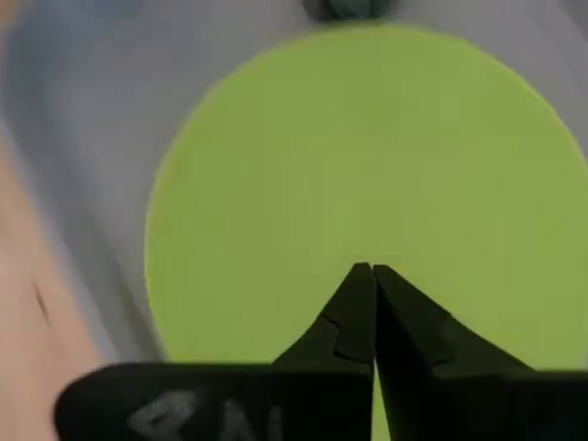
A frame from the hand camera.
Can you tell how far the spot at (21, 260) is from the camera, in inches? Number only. 10.3
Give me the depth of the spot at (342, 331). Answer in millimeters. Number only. 67
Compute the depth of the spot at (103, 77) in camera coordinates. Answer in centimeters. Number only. 26.3
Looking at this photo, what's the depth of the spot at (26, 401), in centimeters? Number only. 25.1
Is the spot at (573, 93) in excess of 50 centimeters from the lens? no
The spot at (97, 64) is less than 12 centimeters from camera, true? no
